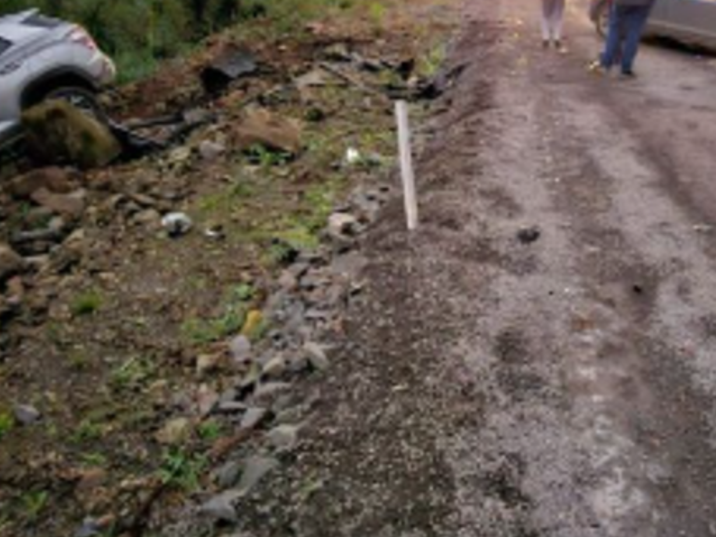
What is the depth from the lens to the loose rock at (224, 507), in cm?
272.7
